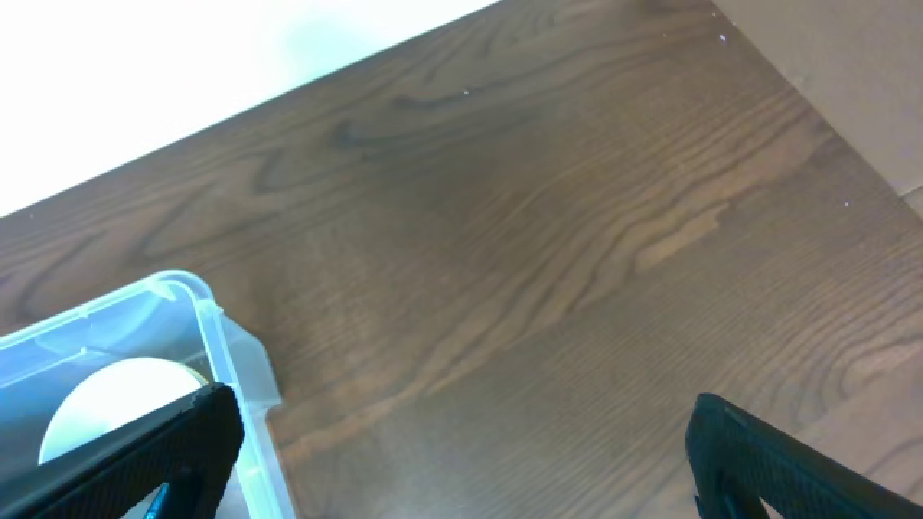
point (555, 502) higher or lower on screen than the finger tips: Lower.
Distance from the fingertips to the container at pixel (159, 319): 31 centimeters.
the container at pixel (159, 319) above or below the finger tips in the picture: Above.
